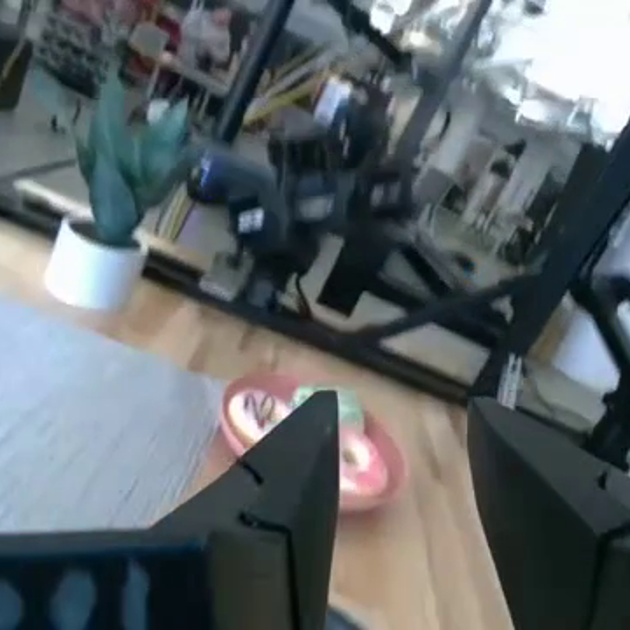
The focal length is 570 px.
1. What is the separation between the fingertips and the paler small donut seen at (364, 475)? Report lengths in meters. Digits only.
0.433
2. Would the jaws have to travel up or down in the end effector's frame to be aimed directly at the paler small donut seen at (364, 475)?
down
